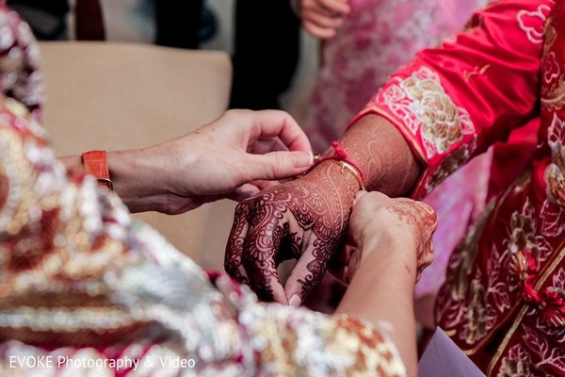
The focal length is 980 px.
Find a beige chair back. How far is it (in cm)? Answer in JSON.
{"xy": [139, 115], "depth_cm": 167.9}
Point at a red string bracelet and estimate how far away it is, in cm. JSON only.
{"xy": [344, 163], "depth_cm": 120.0}
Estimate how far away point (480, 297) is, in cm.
124.9
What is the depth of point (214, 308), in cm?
82.6
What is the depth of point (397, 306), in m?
0.908
